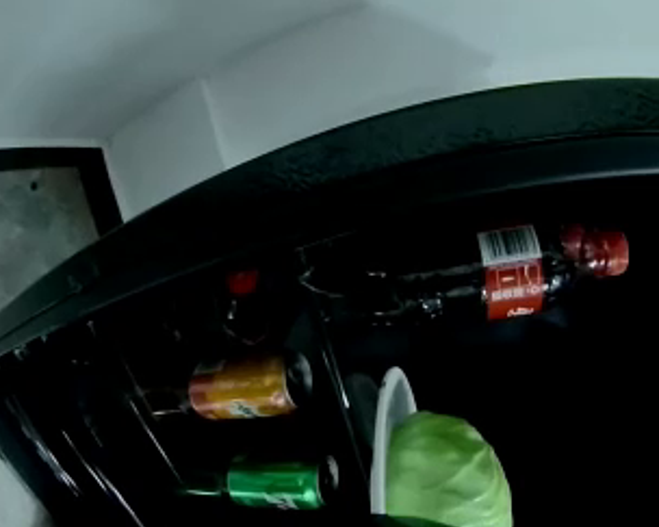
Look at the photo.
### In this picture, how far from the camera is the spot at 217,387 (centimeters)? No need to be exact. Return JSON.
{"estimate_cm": 27}

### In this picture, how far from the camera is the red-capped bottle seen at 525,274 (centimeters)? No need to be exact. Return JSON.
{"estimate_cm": 14}

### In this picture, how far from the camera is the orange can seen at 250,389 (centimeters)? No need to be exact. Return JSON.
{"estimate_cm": 27}

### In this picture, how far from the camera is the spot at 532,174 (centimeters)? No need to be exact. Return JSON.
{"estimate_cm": 9}

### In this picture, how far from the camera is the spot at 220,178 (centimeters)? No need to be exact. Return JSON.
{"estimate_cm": 12}

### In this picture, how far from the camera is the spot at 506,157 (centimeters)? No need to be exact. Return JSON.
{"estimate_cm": 9}

